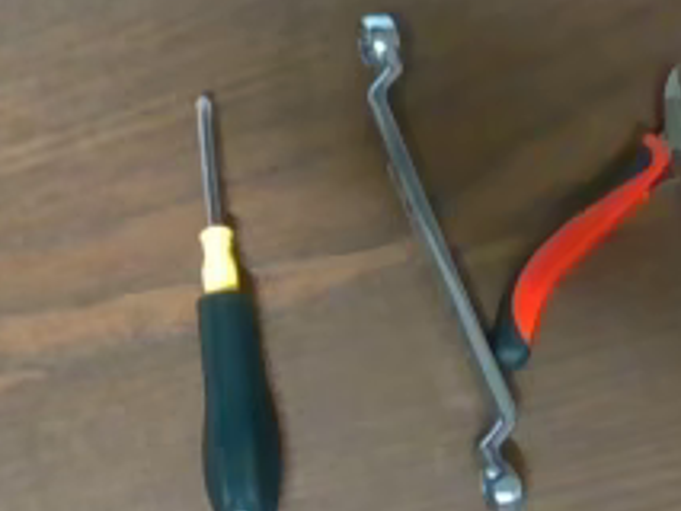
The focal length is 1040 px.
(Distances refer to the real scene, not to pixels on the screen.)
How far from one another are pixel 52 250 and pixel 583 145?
0.575 feet

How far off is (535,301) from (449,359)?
31 millimetres

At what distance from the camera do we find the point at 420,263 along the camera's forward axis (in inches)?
13.51

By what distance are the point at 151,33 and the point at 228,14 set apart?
0.028 meters

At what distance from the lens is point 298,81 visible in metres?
0.366

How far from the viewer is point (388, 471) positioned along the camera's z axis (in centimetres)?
32.4

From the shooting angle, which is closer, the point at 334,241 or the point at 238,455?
the point at 238,455

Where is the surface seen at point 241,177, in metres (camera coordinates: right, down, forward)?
(-0.035, -0.026, 0.357)

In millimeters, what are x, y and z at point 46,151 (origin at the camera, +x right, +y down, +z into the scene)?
(-105, -38, 366)

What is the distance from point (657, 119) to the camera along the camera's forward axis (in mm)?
351

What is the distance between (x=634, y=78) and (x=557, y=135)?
29 millimetres

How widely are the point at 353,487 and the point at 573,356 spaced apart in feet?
0.250

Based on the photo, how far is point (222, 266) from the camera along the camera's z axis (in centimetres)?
33.5

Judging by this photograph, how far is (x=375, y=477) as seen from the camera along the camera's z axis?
1.061 feet

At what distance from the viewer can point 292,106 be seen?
0.364 meters

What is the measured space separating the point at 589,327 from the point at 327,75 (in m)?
0.119

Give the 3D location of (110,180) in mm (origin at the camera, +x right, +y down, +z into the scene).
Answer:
(-81, -27, 361)

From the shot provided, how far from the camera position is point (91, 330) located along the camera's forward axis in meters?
0.345

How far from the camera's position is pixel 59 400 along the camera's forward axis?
0.338 m
